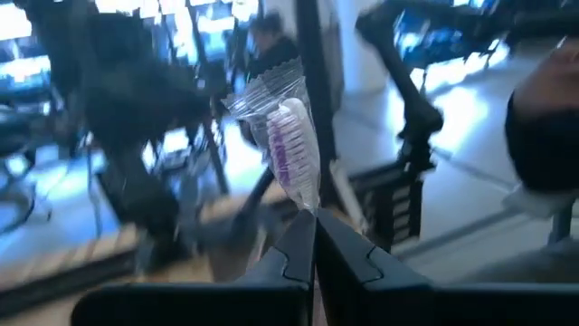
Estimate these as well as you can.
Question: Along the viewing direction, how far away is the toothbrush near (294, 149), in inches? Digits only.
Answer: 4.3

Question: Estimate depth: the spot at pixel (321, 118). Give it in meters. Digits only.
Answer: 0.574

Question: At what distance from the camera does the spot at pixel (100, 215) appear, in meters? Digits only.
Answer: 2.530

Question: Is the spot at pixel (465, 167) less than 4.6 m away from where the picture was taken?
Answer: Yes

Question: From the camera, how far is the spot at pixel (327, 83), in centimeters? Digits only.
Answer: 55.0

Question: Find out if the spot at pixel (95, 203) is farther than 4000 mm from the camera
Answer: No

